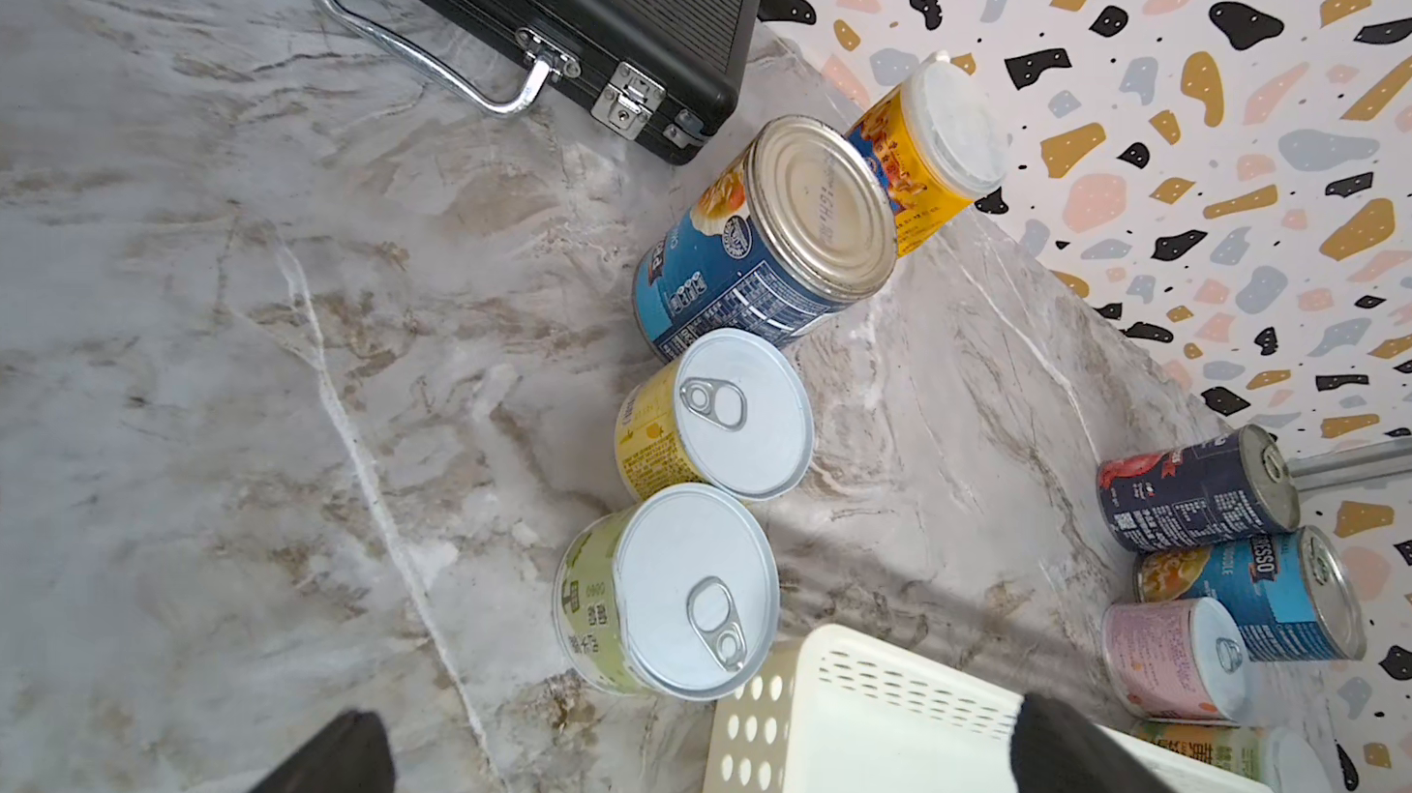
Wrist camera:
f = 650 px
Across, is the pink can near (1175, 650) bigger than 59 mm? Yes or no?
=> yes
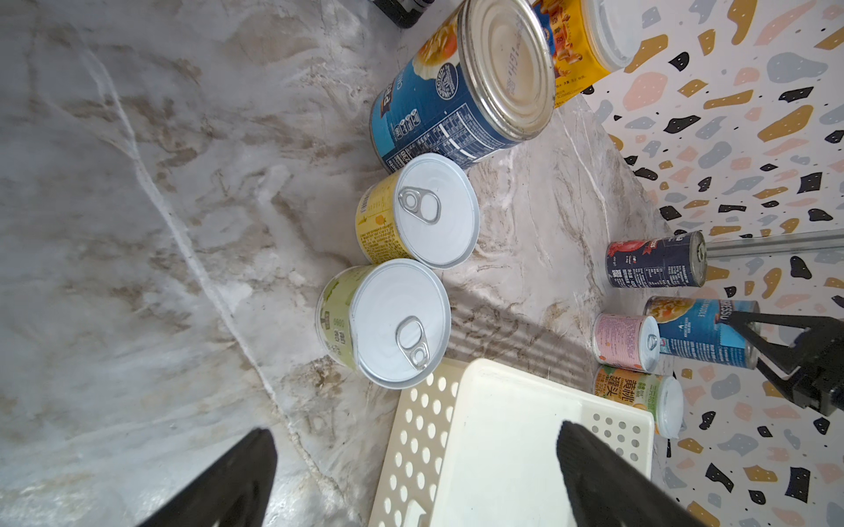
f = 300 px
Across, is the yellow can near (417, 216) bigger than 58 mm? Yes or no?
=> yes
